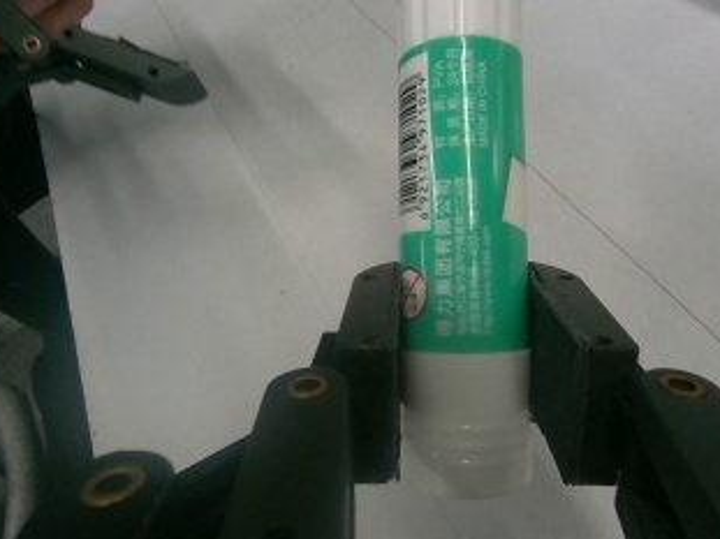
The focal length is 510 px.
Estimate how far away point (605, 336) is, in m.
0.073
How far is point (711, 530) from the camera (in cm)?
4.9
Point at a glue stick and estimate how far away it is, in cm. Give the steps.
Position in the image: (461, 128)
Edge pixels: (400, 249), (525, 247)
Size in the image = √((525 - 400)² + (249 - 247)²) = 125 px
Actual size ≈ 2.2 cm
Depth = focal length × actual size / size in the image = 510 × 2.2 / 125 = 9.0 cm
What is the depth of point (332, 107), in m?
0.238
